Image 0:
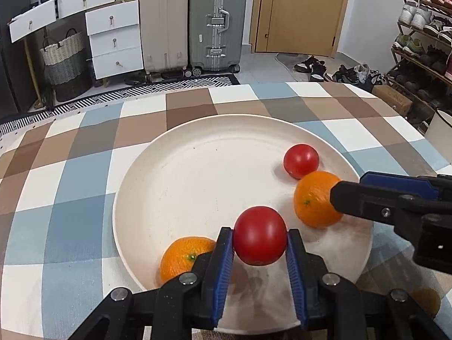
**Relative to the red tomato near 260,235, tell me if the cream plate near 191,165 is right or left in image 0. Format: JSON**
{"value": "left"}

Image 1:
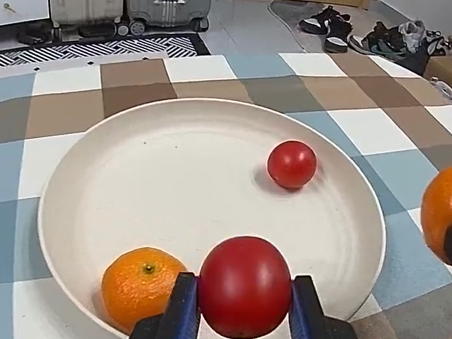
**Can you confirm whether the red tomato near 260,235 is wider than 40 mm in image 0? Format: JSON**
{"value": false}

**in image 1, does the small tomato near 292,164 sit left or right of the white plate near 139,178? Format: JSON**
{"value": "right"}

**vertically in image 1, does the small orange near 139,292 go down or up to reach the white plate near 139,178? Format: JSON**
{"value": "up"}

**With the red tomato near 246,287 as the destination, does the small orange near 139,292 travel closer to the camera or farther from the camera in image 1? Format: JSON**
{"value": "closer"}

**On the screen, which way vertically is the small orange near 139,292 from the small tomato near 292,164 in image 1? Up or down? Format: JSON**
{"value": "down"}

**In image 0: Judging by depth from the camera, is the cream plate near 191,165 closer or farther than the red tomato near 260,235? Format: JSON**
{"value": "farther"}

